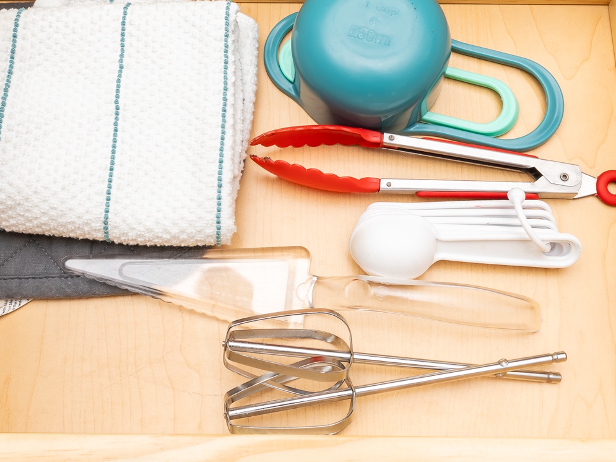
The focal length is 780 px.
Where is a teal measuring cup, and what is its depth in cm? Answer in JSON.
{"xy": [390, 62], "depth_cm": 39.4}
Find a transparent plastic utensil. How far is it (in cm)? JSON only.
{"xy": [301, 287], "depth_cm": 41.2}
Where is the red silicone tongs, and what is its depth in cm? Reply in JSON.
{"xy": [444, 149], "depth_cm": 41.8}
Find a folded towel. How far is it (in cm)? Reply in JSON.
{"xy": [93, 120], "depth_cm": 40.5}
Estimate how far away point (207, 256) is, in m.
0.42
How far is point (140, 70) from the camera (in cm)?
41.2
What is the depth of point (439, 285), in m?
0.41
